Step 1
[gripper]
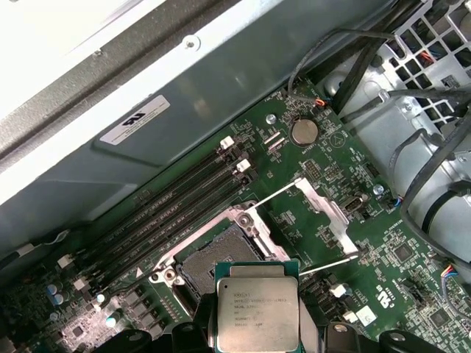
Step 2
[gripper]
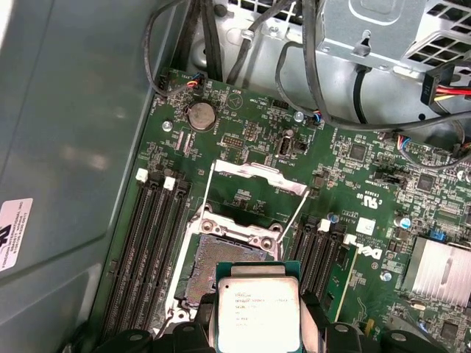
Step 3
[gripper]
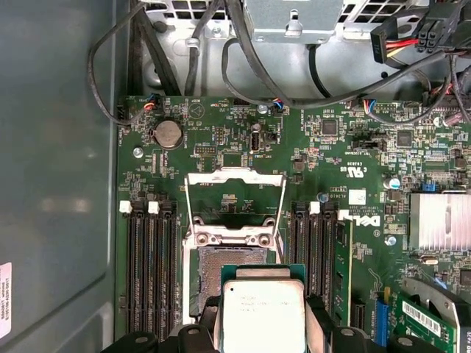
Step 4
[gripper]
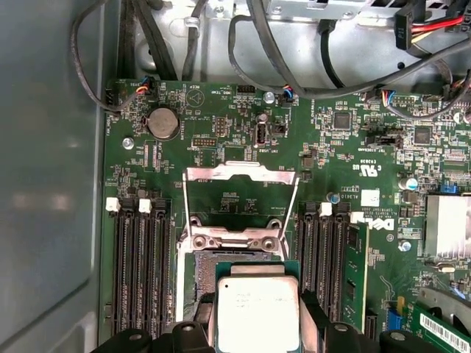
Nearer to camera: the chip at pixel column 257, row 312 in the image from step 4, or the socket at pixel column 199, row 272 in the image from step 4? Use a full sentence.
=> Of the two, the chip at pixel column 257, row 312 in the image from step 4 and the socket at pixel column 199, row 272 in the image from step 4, the one nearest the camera is the chip.
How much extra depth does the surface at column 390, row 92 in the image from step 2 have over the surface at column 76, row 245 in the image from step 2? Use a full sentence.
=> From the viewpoint, the surface at column 390, row 92 in the image from step 2 is farther than the surface at column 76, row 245 in the image from step 2 by approximately 6.4 cm.
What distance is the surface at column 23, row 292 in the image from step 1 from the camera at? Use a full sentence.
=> The scene depth at the surface at column 23, row 292 in the image from step 1 is 22.6 cm.
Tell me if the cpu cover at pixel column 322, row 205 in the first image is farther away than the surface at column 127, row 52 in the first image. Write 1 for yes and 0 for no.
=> 1
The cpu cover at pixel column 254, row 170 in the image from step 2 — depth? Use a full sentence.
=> The range from the camera to the cpu cover at pixel column 254, row 170 in the image from step 2 is 21.9 cm.
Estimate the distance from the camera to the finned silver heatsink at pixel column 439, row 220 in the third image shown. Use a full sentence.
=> Looking through the camera, the finned silver heatsink at pixel column 439, row 220 in the third image shown is about 21.1 cm away.
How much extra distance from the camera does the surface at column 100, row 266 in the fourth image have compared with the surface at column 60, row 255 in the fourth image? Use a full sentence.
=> The additional distance from the camera to the surface at column 100, row 266 in the fourth image, beyond the surface at column 60, row 255 in the fourth image, is 4.3 cm.
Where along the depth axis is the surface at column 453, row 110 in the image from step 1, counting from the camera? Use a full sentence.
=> The surface at column 453, row 110 in the image from step 1 appears at a camera distance of 20.8 cm.
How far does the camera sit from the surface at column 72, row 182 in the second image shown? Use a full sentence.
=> Measured from the camera, the surface at column 72, row 182 in the second image shown is 14.8 cm away.
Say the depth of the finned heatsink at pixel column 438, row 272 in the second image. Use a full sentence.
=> From the lens, the finned heatsink at pixel column 438, row 272 in the second image is about 21.4 cm away.
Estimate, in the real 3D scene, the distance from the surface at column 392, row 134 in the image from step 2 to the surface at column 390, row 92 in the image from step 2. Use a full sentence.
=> The vector from the surface at column 392, row 134 in the image from step 2 to the surface at column 390, row 92 in the image from step 2 has a length of 4.0 cm.
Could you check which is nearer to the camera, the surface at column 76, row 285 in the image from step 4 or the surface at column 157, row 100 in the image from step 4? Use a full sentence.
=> Between the surface at column 76, row 285 in the image from step 4 and the surface at column 157, row 100 in the image from step 4, the one more in the foreground is the surface at column 76, row 285 in the image from step 4.
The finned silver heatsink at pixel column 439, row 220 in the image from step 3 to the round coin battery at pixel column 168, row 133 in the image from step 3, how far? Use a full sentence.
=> From the finned silver heatsink at pixel column 439, row 220 in the image from step 3 to the round coin battery at pixel column 168, row 133 in the image from step 3 it is 20.9 cm.
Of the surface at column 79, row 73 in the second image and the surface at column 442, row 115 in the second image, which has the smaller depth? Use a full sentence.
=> From the camera's viewpoint, the closer of the surface at column 79, row 73 in the second image and the surface at column 442, row 115 in the second image is the surface at column 79, row 73 in the second image.
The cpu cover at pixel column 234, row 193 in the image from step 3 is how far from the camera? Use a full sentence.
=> The cpu cover at pixel column 234, row 193 in the image from step 3 is at a depth of 22.2 cm.
